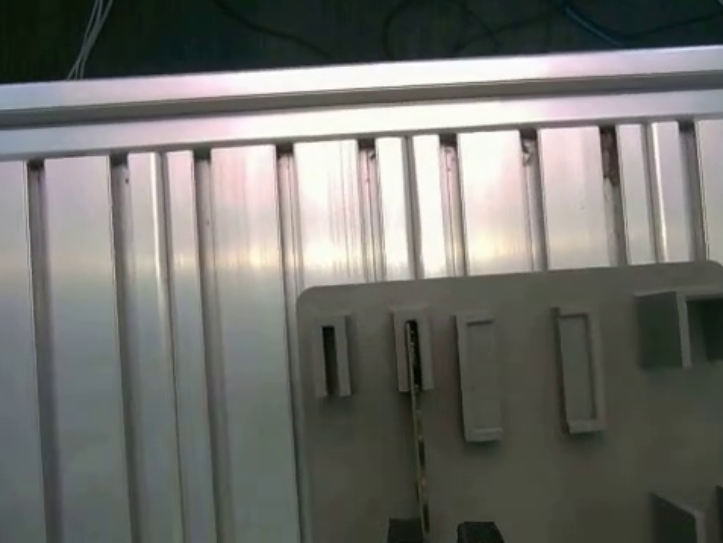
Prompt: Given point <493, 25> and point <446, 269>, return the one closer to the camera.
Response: Point <446, 269>.

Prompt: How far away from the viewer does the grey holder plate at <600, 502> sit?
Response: ~10.5 inches.

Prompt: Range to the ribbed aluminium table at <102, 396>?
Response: ~11.3 inches.

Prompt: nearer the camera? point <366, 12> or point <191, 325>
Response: Point <191, 325>.

